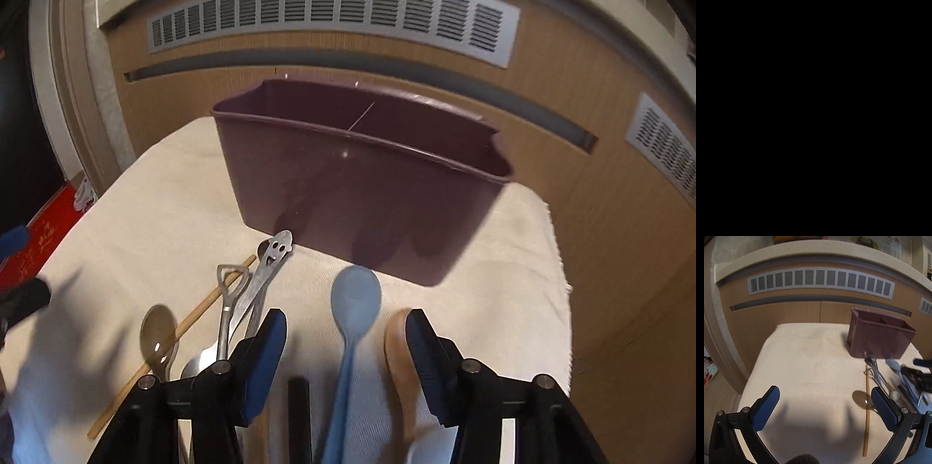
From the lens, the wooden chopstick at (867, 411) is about 15.7 cm away.
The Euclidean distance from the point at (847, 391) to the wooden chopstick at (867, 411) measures 5.6 cm.
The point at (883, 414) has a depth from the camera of 6.8 cm.
